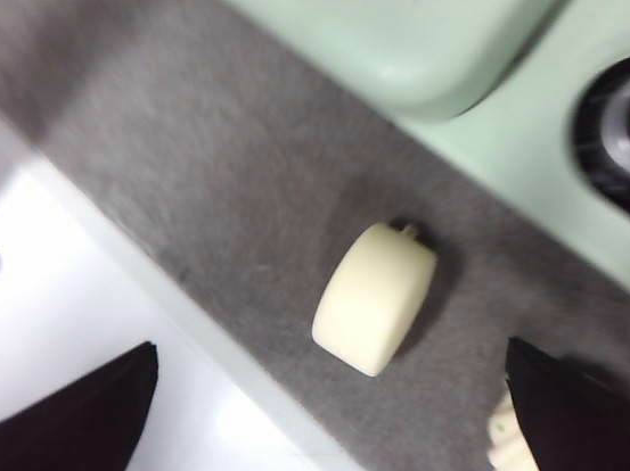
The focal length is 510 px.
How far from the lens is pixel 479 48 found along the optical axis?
0.154 m

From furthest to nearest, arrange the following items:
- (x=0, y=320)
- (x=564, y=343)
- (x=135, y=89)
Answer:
(x=0, y=320) > (x=135, y=89) > (x=564, y=343)

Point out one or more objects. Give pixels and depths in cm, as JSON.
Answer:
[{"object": "ridged bun", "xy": [516, 455], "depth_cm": 21.0}, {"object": "plain bun", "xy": [374, 298], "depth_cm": 21.3}]

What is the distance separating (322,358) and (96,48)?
0.766 feet

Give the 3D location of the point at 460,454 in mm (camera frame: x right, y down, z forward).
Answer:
(66, 100, 233)

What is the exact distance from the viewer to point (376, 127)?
25.0 centimetres

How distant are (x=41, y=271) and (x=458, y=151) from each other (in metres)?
0.277

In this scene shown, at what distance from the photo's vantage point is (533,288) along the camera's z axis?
221 mm

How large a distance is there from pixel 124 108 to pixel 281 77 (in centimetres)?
10.4

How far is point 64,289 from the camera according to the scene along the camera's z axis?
327 millimetres

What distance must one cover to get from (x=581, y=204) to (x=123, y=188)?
24.8 centimetres

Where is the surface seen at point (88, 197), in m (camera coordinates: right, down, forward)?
(-0.139, -0.023, 0.321)

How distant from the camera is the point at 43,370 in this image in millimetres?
334

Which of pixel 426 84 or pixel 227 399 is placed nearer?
pixel 426 84

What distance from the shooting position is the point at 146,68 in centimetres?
30.5

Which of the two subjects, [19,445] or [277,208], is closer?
[19,445]

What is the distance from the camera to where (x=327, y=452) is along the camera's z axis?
258 mm

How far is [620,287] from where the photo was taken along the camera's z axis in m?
0.208
